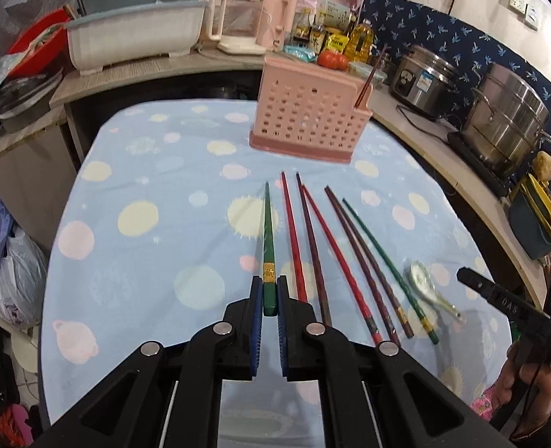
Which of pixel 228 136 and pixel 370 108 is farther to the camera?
pixel 370 108

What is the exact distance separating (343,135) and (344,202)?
12.2cm

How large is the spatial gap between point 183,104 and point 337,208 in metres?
0.394

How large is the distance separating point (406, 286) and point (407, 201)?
18.6 centimetres

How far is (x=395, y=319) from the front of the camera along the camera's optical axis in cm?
23.2

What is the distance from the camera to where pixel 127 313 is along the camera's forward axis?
17.8cm

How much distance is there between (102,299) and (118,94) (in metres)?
0.533

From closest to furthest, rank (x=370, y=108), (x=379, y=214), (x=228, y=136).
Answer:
(x=379, y=214), (x=228, y=136), (x=370, y=108)

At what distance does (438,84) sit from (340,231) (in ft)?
2.623

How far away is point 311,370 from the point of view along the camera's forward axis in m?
0.063

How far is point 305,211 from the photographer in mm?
307

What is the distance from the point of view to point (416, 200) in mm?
394

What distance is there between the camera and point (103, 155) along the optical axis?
11.66 inches

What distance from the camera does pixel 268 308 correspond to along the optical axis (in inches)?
4.57

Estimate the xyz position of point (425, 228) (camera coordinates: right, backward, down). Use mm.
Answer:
(258, -349, 8)

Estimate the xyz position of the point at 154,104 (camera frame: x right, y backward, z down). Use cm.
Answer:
(-27.1, -43.2, -26.8)

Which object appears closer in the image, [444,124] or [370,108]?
[370,108]

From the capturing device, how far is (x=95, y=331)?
0.155 metres

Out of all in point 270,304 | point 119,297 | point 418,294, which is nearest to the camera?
point 270,304

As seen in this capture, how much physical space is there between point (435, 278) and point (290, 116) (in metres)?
0.328

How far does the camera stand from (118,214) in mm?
241

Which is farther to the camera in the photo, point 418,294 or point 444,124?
point 444,124

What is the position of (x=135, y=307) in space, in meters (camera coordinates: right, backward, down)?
(-0.131, -0.184, 0.079)
